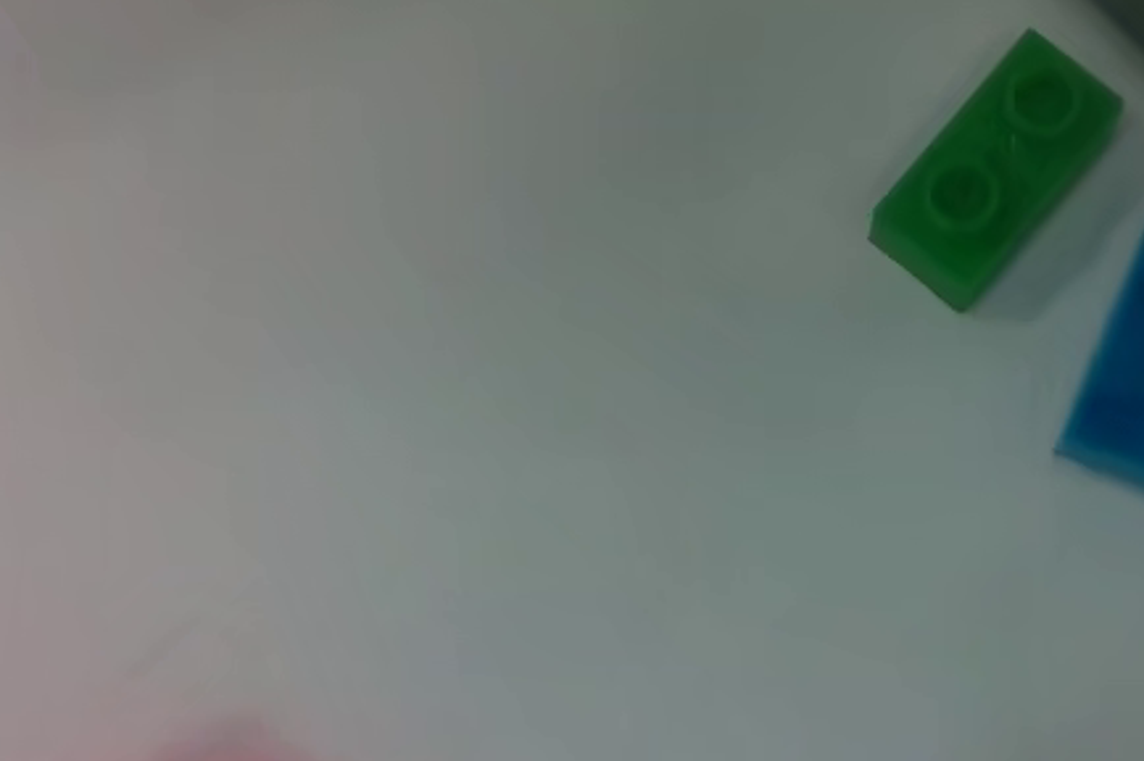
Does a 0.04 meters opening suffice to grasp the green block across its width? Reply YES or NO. YES
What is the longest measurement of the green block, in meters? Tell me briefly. Estimated 0.033 meters.
